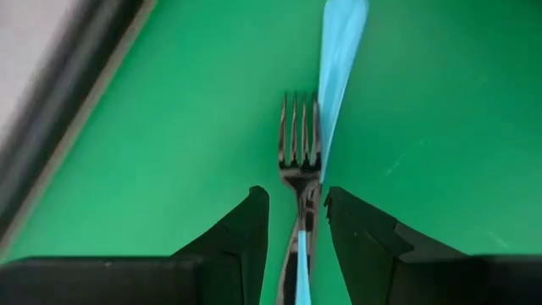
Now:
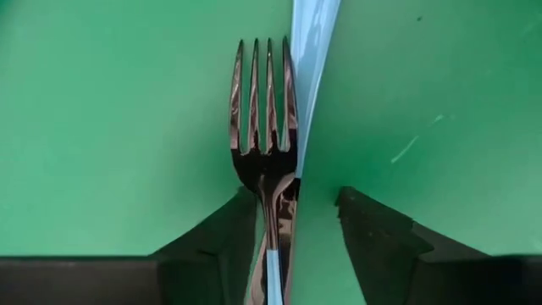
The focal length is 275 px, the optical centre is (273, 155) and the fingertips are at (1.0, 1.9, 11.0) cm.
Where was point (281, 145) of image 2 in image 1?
[311, 161]
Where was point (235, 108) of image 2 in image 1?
[282, 135]
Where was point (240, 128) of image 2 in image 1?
[285, 148]
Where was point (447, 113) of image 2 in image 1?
[426, 138]
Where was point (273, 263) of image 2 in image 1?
[302, 242]
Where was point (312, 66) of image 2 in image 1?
[332, 105]
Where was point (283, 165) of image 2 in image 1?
[311, 172]
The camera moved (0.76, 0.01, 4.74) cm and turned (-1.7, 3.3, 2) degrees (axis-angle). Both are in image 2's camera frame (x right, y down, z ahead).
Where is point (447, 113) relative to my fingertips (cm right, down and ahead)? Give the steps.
Match in image 1: (426, 138)
Lens distortion: small
With the camera's turn undone = (426, 138) rotated by (1.7, -3.3, -2) degrees = (405, 125)
Shift in x = 405 − 447 = -42 px
Pixels from centre = 405 − 273 = 132 px
Depth = (focal length × move right − pixels from centre × move ahead) ÷ shift = (275 × 0.76 − 132 × 4.74) ÷ (-42) = (209 − 625.68) ÷ (-42) = -416.68 ÷ (-42) = 9.9 cm
Right of the camera = (x − centre x) × depth ÷ focal length = (447 − 273) × 9.9 ÷ 275 = 6.3 cm
Down from the camera = (y − centre y) × depth ÷ focal length = (113 − 155) × 9.9 ÷ 275 = -1.5 cm
From the fingertips = (right, down, depth) − fingertips = (6.3, -1.5, 9.9) − (1.0, 1.9, 11.0) = (5.3, -3.4, -1.1) cm
Between the fingers? no
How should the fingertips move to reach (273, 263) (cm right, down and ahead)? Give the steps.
Match in image 1: (302, 242)
Lens distortion: small
With the camera's turn undone = (302, 242) rotated by (1.7, -3.3, -2) degrees = (289, 232)
Shift in y = 232 − 263 = -31 px
Pixels from centre = 232 − 155 = 77 px
Depth = (focal length × move down − pixels from centre × move ahead) ÷ shift = (275 × 0.01 − 77 × 4.74) ÷ (-31) = (2.75 − 364.98) ÷ (-31) = -362.23 ÷ (-31) = 11.7 cm
Right of the camera = (x − centre x) × depth ÷ focal length = (273 − 273) × 11.7 ÷ 275 = 0.0 cm
Down from the camera = (y − centre y) × depth ÷ focal length = (263 − 155) × 11.7 ÷ 275 = 4.6 cm
From the fingertips = (right, down, depth) − fingertips = (0.0, 4.6, 11.7) − (1.0, 1.9, 11.0) = (-1.0, 2.7, 0.7) cm
Between the fingers? no
